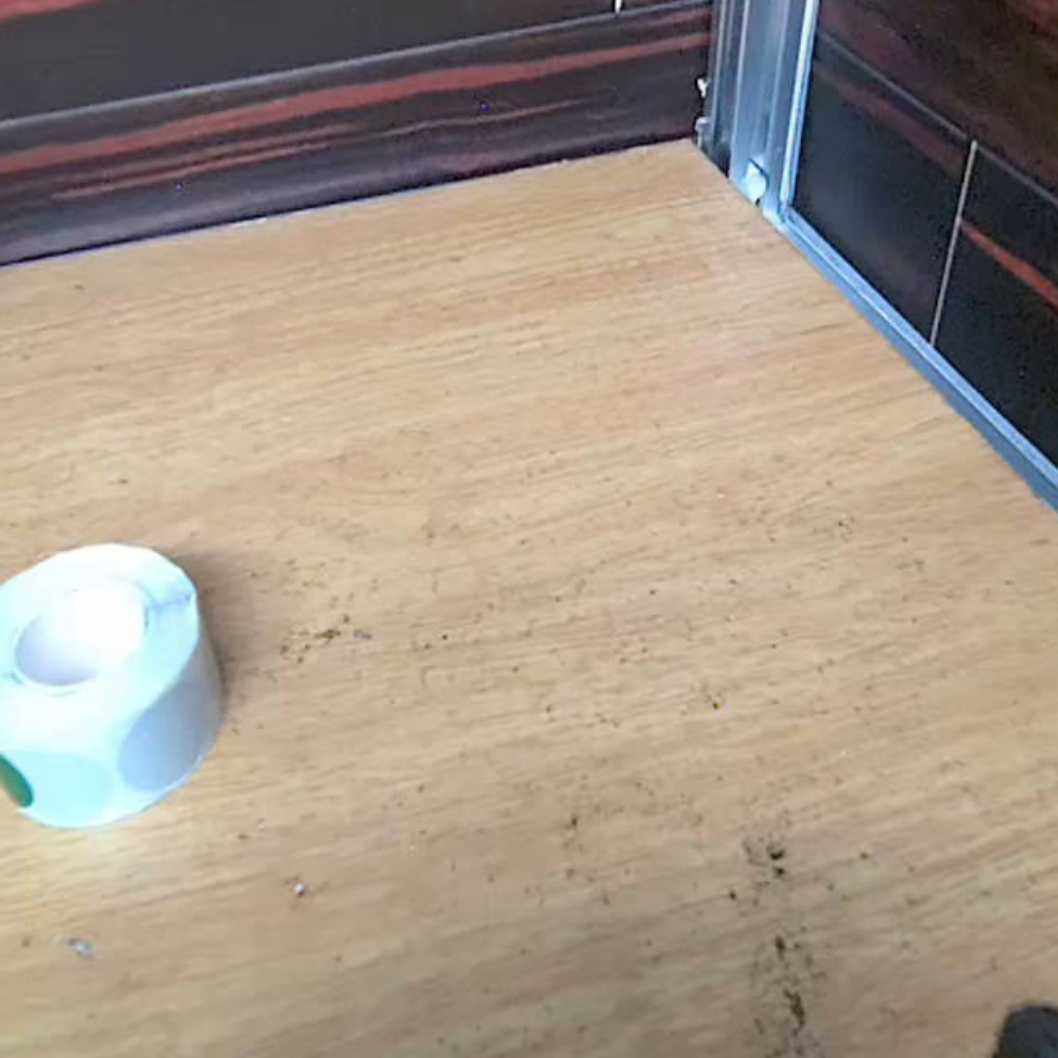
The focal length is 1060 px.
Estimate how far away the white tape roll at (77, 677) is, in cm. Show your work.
True size ~ 5.9 cm
Edges: (31, 567), (155, 801)
Size in pixels = sqrt((155 - 31)**2 + (801 - 567)**2) = 265 px
Depth = focal length * true size / size in pixels = 1060 * 5.9 / 265 = 23.6 cm
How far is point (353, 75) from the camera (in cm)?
44.3
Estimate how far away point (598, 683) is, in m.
0.250
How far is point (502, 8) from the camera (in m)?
0.444
